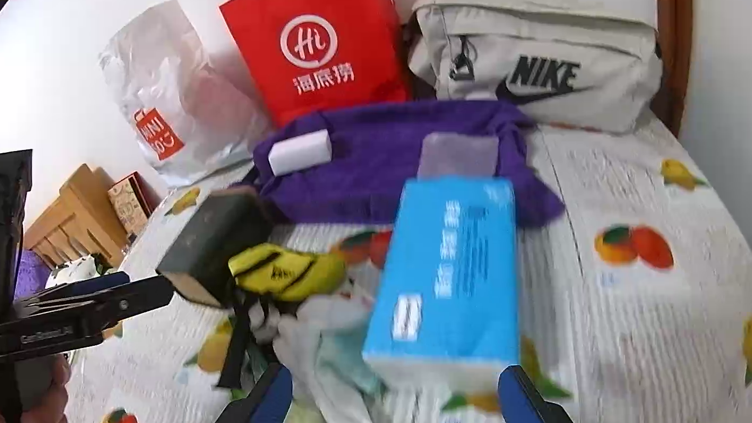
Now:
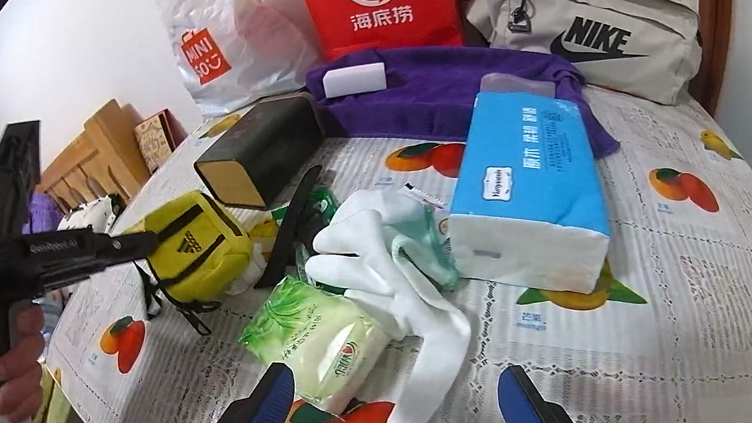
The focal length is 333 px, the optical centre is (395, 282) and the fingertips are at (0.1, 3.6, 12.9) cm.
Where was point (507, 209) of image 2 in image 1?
[413, 350]
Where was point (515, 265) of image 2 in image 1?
[436, 377]
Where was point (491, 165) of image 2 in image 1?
[404, 292]
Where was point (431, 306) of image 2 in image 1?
[345, 415]
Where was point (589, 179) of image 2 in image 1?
[503, 298]
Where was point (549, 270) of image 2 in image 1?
[469, 382]
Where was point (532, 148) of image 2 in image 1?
[447, 265]
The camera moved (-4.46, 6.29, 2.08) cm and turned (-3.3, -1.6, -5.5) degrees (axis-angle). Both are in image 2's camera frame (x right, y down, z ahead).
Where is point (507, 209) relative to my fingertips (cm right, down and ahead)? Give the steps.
Match in image 1: (413, 350)
Lens distortion: small
Without the rotation = (413, 350) rotated by (3.3, 1.6, 5.5) degrees = (416, 332)
Shift in y = 332 - 209 = 123 px
Pixels from centre = 332 - 282 = 50 px
Depth = (focal length · move down - pixels from centre · move ahead) / shift = (333 · 6.29 - 50 · 2.08) / 123 = (2094.57 - 104) / 123 = 1990.57 / 123 = 16.2 cm
Right of the camera ≈ 5.8 cm
Down from the camera ≈ -3.7 cm
From the fingertips = (right, down, depth) - fingertips = (5.8, -3.7, 16.2) - (0.1, 3.6, 12.9) = (5.7, -7.3, 3.3) cm
Would closing now pinch that exact spot? no
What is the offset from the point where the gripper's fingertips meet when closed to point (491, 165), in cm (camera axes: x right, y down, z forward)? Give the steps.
Match in image 1: (404, 292)
Lens distortion: too large to triangulate
Estimated depth ≈ 17.7 cm
Right of the camera ≈ 5.5 cm
Down from the camera ≈ -6.7 cm
From the fingertips = (right, down, depth) - fingertips = (5.5, -6.7, 17.7) - (0.1, 3.6, 12.9) = (5.4, -10.3, 4.8) cm
Would closing now pinch that exact spot? no
